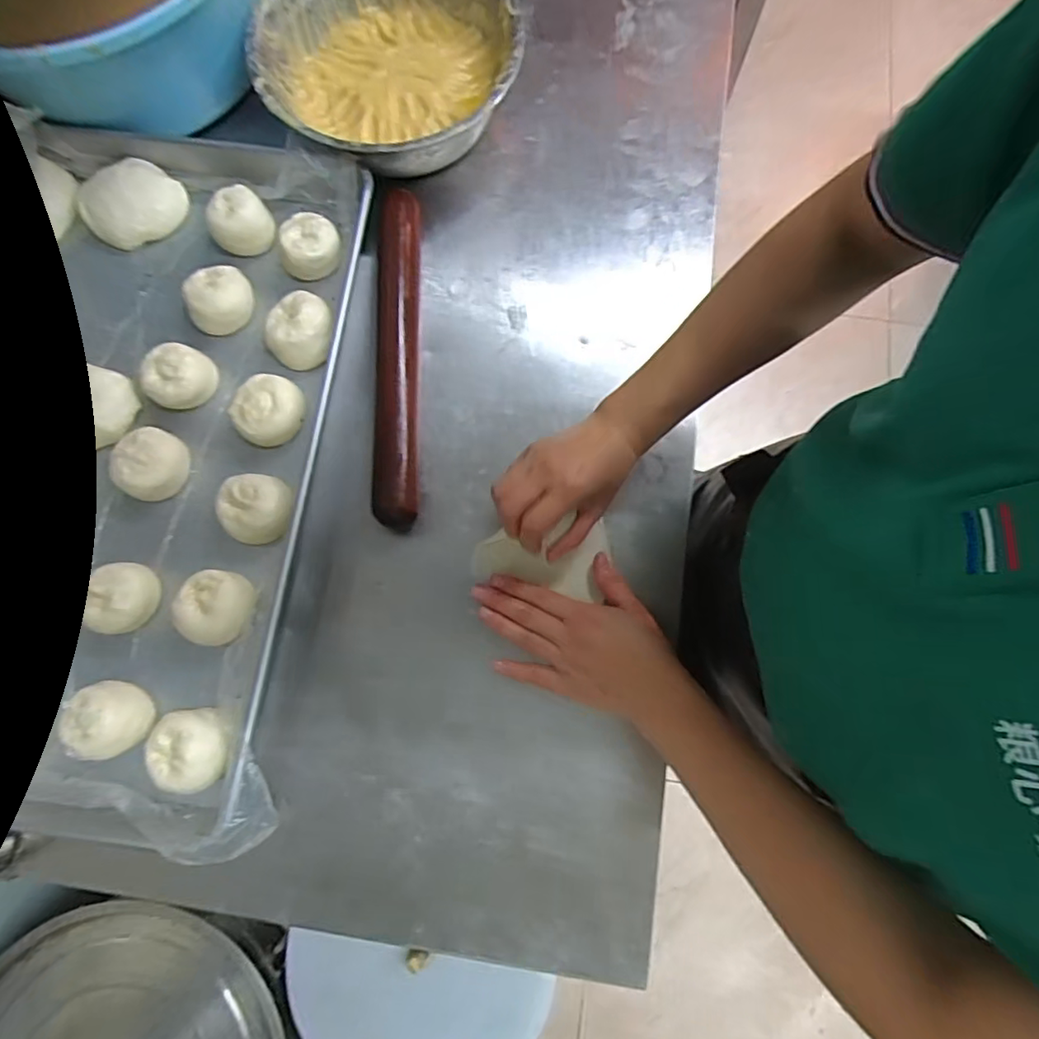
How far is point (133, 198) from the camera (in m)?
0.538
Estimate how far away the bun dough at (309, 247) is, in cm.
53.0
